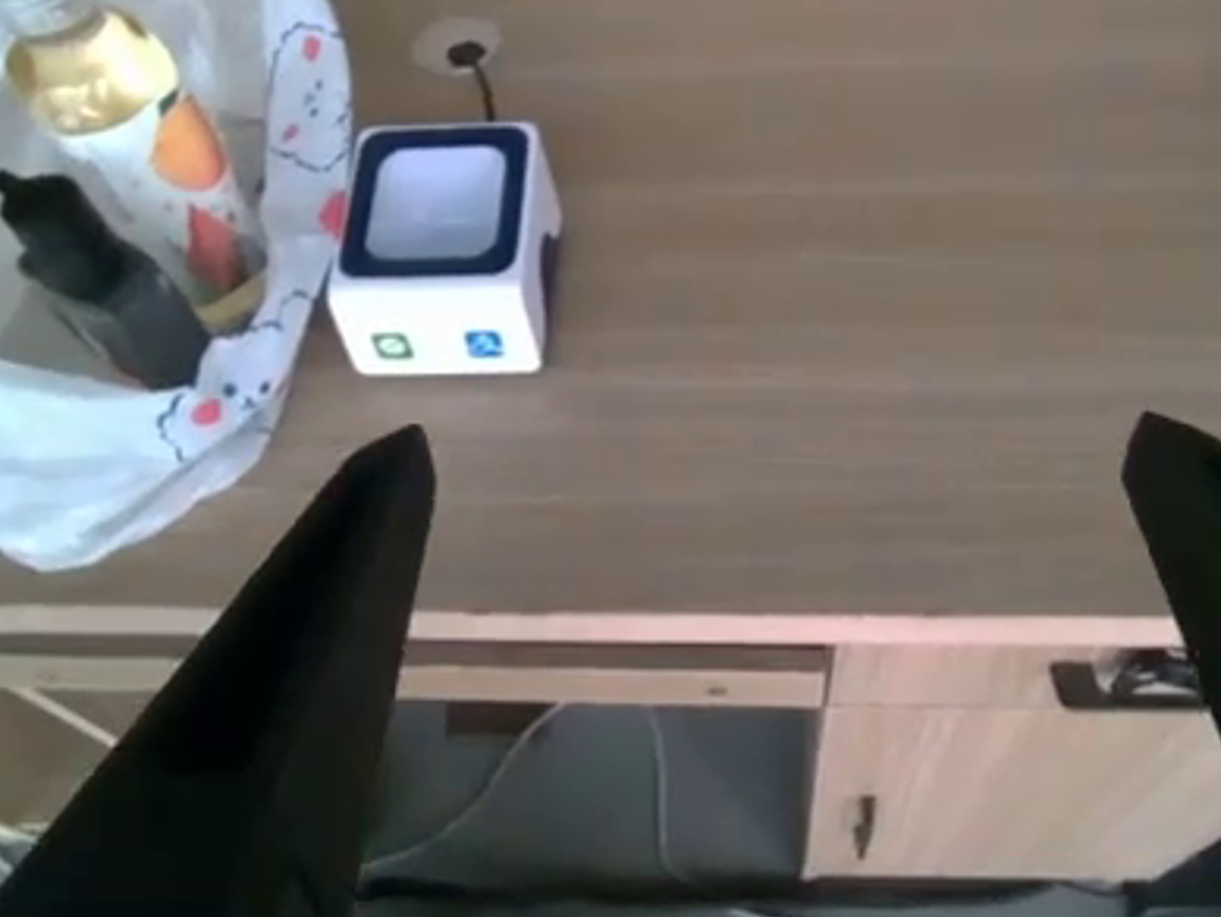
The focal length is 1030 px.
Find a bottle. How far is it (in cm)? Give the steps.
Location: (92, 73)
Endpoints: (71, 155), (176, 66)
Apparent size = √((176 - 71)² + (155 - 66)²) = 138 px
True size ≈ 6.0 cm
Depth = focal length · true size / apparent size = 1030 · 6.0 / 138 = 44.8 cm
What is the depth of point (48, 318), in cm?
53.8
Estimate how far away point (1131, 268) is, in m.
0.526
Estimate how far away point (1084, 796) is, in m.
0.714
